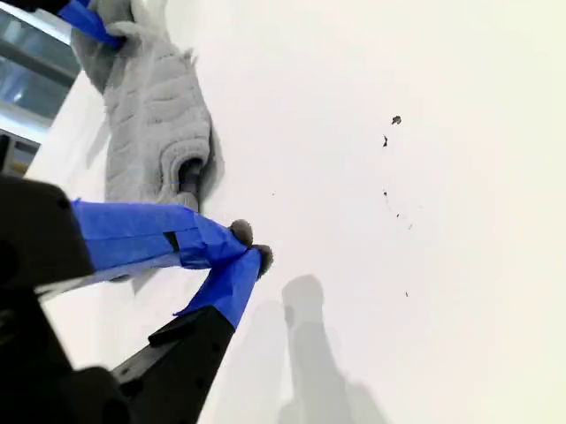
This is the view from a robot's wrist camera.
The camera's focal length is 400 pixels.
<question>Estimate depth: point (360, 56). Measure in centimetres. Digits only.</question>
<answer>16.8</answer>
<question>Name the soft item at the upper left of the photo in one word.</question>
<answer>Cloth</answer>
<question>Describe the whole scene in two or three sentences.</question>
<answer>A black gripper with blue-taped fingers reaches over a white surface from the left. A crumpled grey cloth lies at the upper left, with another blue-taped piece touching it near the top corner. The rest of the surface is mostly empty, apart from a few small dark marks and a soft shadow.</answer>
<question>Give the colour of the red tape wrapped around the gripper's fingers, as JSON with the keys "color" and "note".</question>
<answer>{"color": "blue", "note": "The tape on the gripper's fingers is blue, not red."}</answer>
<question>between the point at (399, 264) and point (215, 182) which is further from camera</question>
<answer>point (215, 182)</answer>
